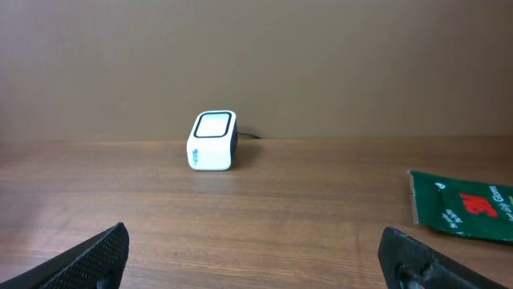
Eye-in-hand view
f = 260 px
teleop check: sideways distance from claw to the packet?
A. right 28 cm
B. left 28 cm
A.

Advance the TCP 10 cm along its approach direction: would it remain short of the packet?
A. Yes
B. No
A.

